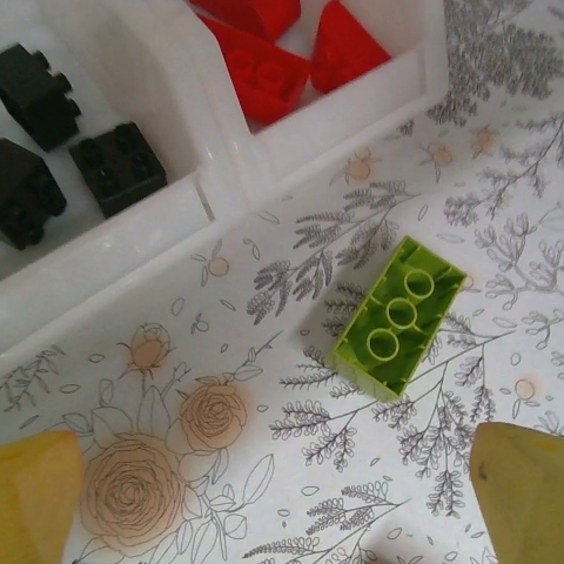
Someone named the side of the small black lego seen at (120, 169) that the lime green brick seen at (378, 351) is on and got it wrong. Which side did they name, right or left? -> left
In a photo editor, should I drag the lime green brick seen at (378, 351) left or right to bring it horizontally closer to the small black lego seen at (120, 169)? -> left
If rows were numbered upward starting from the bottom edge, which of the small black lego seen at (120, 169) or the lime green brick seen at (378, 351) would be in a lower-numbered row? -> the lime green brick
